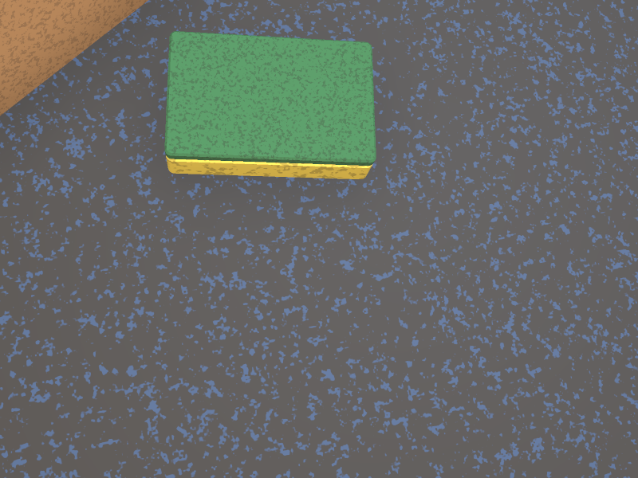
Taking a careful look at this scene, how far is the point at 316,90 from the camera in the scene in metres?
0.34

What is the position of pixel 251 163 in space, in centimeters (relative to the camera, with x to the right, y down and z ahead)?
(-3.2, -3.5, 33.9)

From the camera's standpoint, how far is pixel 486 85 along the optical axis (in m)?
0.39

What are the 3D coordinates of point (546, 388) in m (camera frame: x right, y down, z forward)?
(0.110, 0.072, 0.348)

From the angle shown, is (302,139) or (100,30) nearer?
(302,139)

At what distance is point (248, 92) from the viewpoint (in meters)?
0.34

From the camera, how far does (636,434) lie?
1.142ft

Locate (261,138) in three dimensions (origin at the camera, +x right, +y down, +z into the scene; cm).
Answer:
(-2.7, -4.7, 33.5)

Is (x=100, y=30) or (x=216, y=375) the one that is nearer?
(x=216, y=375)

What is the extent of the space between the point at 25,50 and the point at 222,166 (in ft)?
0.33

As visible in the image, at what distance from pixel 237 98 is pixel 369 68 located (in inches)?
2.63

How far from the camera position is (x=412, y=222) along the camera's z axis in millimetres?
362

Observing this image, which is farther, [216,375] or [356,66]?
[356,66]

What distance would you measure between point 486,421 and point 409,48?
7.76 inches

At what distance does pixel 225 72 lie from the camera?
34.1 cm

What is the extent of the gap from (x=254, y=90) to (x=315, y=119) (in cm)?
3.2

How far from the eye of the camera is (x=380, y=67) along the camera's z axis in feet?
1.25

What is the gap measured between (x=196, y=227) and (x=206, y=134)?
1.80 inches

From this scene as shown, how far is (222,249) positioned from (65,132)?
9.6 centimetres

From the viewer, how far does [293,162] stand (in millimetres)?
338

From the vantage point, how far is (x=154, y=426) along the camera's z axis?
320 mm
